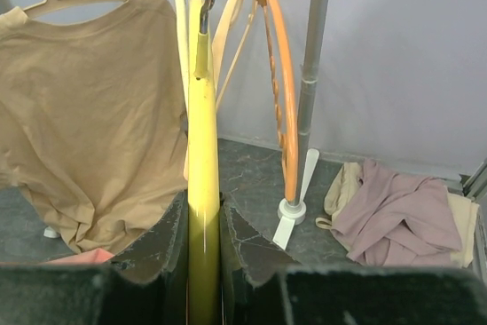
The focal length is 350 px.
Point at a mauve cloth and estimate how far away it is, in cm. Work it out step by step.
Position in the image: (397, 222)
Endpoints: (346, 206), (459, 238)
Apparent size = √((459 − 346)² + (238 − 206)²) = 117 px
True size ≈ 20.8 cm
Distance = focal length × true size / apparent size = 350 × 20.8 / 117 = 62.2 cm
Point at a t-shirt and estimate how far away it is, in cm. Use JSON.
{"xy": [64, 113], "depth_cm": 59.5}
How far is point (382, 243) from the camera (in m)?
0.629
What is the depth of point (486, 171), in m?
0.734
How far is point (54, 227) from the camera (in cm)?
69.2
